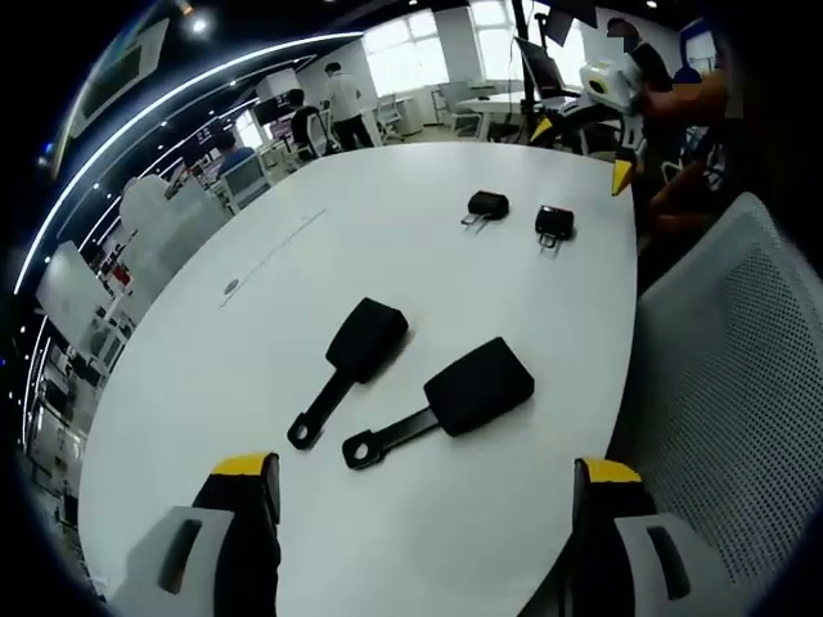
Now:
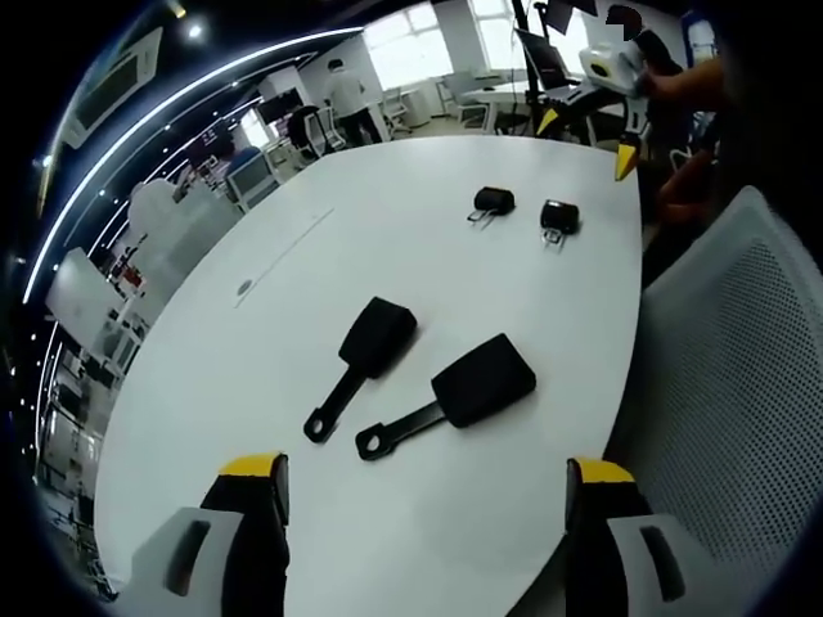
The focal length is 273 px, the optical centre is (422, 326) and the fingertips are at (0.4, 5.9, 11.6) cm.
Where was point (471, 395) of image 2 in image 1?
[466, 401]
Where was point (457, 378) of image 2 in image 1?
[451, 383]
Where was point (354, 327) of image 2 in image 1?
[342, 328]
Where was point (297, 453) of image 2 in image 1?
[282, 459]
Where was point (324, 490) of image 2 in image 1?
[310, 498]
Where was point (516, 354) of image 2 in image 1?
[514, 358]
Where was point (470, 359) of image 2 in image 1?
[465, 363]
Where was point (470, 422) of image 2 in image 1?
[464, 429]
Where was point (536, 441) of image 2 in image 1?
[533, 449]
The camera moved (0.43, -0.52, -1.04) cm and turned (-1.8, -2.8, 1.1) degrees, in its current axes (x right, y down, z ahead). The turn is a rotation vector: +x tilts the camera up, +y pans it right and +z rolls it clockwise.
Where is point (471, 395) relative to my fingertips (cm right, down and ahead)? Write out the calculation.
In image 1: (466, 401)
Lens distortion: too large to triangulate
Estimated depth ≈ 20.0 cm
Right of the camera ≈ 3.7 cm
Down from the camera ≈ 5.2 cm
From the fingertips = (right, down, depth) − fingertips = (3.7, 5.2, 20.0) − (0.4, 5.9, 11.6) = (3.3, -0.7, 8.4) cm
Between the fingers? no
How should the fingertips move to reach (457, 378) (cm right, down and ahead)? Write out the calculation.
In image 1: (451, 383)
Lens distortion: small
Without the rotation = (451, 383) rotated by (1.8, 2.8, -1.1) degrees = (465, 374)
Disparity in x = 465 − 457 = 8 px, too small to triangulate
Estimated depth ≈ 20.9 cm
Right of the camera = (x − centre x) × depth ÷ focal length = (457 − 422) × 20.9 ÷ 273 = 2.7 cm
Down from the camera = (y − centre y) × depth ÷ focal length = (378 − 326) × 20.9 ÷ 273 = 4.0 cm
From the fingertips = (right, down, depth) − fingertips = (2.7, 4.0, 20.9) − (0.4, 5.9, 11.6) = (2.3, -1.9, 9.3) cm
Between the fingers? no
